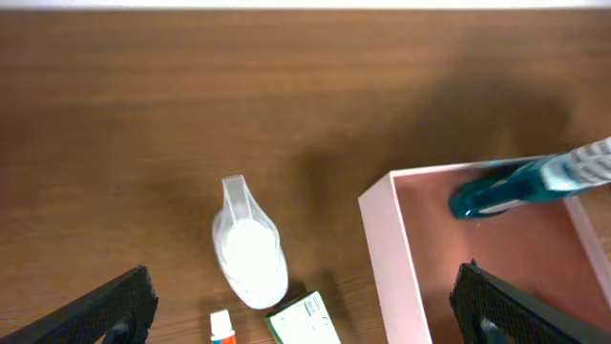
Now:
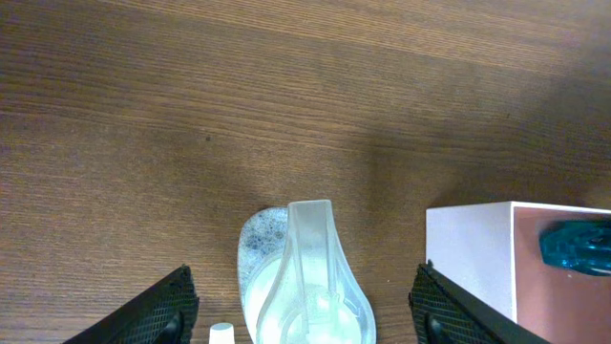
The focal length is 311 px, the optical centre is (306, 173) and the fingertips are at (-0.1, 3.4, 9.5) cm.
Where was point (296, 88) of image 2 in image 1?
[243, 132]
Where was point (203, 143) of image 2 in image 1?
[183, 184]
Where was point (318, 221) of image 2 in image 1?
[238, 188]
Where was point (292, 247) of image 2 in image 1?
[224, 202]
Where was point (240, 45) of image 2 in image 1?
[197, 111]
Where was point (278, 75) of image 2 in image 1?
[228, 126]
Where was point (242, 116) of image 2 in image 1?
[207, 159]
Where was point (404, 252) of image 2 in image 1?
[348, 233]
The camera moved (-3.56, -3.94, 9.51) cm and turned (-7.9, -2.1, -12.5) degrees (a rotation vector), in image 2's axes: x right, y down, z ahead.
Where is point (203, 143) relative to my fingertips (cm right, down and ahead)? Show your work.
Same point in image 1: (183, 184)
Lens distortion: small
Without the rotation = (183, 184) rotated by (7.9, 2.1, 12.5) degrees = (200, 116)
Parallax in y = 116 - 143 = -27 px
Pixels from centre = 116 - 173 = -57 px
Depth = (focal length · move down - pixels from centre · move ahead) / parallax = (311 · (-3.94) - (-57) · 9.51) / (-27) = (-1225.34 - (-542.07)) / (-27) = -683.27 / (-27) = 25.3 cm
Right of the camera = (x - centre x) · depth / focal length = (203 - 306) · 25.3 / 311 = -8.4 cm
Down from the camera = (y - centre y) · depth / focal length = (143 - 173) · 25.3 / 311 = -2.4 cm
From the fingertips = (right, down, depth) - fingertips = (-8.4, -2.4, 25.3) - (-0.1, 3.4, 9.5) = (-8.3, -5.8, 15.8) cm
Is that point where the fingertips would close? no
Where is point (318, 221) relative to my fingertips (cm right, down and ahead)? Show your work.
Same point in image 1: (238, 188)
Lens distortion: small
Without the rotation = (238, 188) rotated by (7.9, 2.1, 12.5) degrees = (252, 132)
Parallax in y = 132 - 221 = -89 px
Pixels from centre = 132 - 173 = -41 px
Depth = (focal length · move down - pixels from centre · move ahead) / parallax = (311 · (-3.94) - (-41) · 9.51) / (-89) = (-1225.34 - (-389.91)) / (-89) = -835.43 / (-89) = 9.4 cm
Right of the camera = (x - centre x) · depth / focal length = (318 - 306) · 9.4 / 311 = 0.4 cm
Down from the camera = (y - centre y) · depth / focal length = (221 - 173) · 9.4 / 311 = 1.5 cm
From the fingertips = (right, down, depth) - fingertips = (0.4, 1.5, 9.4) - (-0.1, 3.4, 9.5) = (0.5, -1.9, -0.1) cm
Is that point where the fingertips would close? maybe
